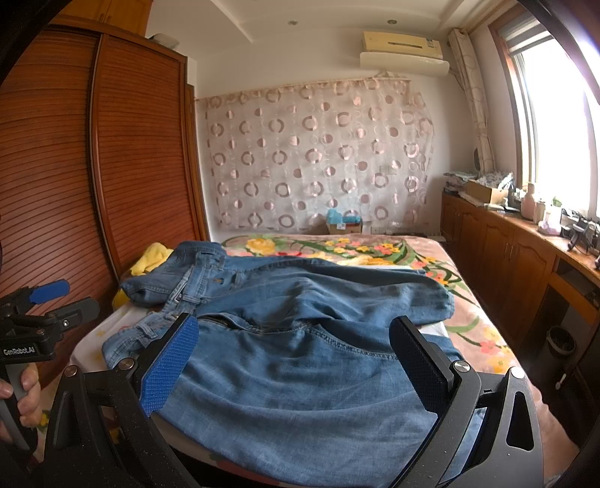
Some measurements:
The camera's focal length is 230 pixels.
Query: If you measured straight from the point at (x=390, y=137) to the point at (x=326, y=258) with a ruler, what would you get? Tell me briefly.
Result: My estimate is 1.4 m.
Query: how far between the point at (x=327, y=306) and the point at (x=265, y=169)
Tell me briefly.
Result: ~2.0 m
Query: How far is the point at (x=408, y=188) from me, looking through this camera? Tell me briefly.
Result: Roughly 1.9 m from the viewpoint.
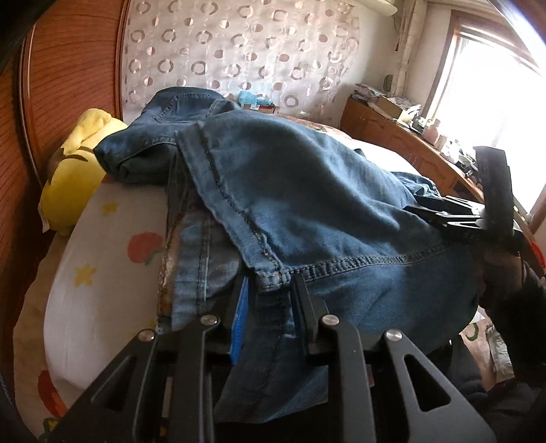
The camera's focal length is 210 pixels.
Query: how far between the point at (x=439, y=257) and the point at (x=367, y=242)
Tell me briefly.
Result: ~0.1 m
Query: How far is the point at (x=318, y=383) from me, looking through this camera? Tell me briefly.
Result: Roughly 0.1 m from the viewpoint.
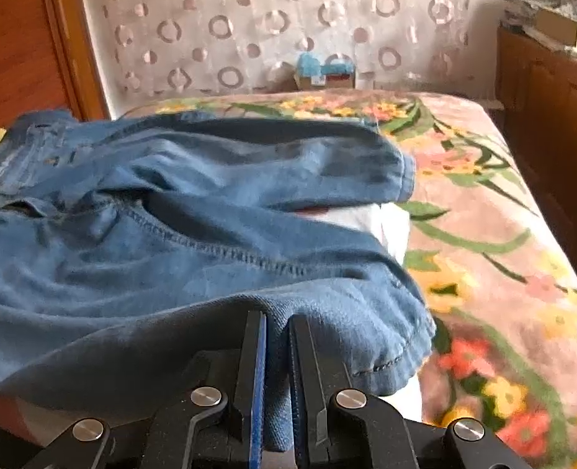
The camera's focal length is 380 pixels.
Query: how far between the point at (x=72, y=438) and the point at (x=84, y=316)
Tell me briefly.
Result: ~0.2 m
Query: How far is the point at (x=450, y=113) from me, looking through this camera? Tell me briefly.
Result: Roughly 1.2 m from the viewpoint.
